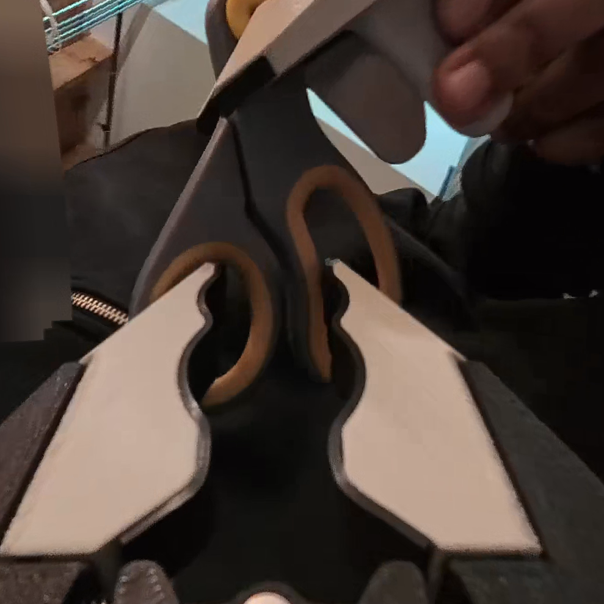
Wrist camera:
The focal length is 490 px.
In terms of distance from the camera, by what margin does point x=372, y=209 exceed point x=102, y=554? It's 84 millimetres farther away.
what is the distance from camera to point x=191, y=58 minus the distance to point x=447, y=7 Around 4124 millimetres deeper.
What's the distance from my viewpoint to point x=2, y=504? Its depth is about 66 millimetres.
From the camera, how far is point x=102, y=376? I'd estimate 89 millimetres.
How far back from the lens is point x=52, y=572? Approximately 59 millimetres.
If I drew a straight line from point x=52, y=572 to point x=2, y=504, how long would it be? The distance is about 14 millimetres.
